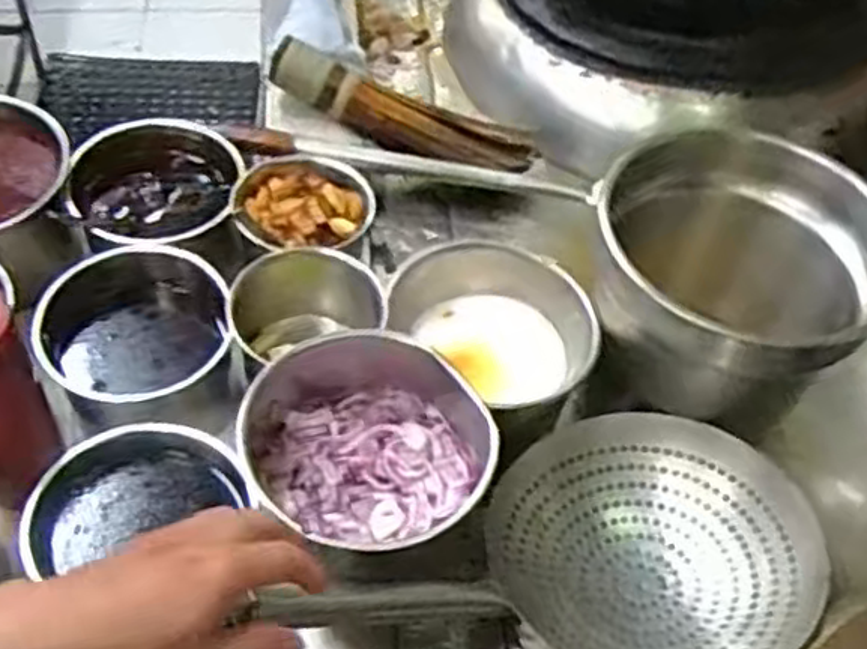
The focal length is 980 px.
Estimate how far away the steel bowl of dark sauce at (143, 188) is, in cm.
89.9
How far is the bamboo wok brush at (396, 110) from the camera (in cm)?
100.4
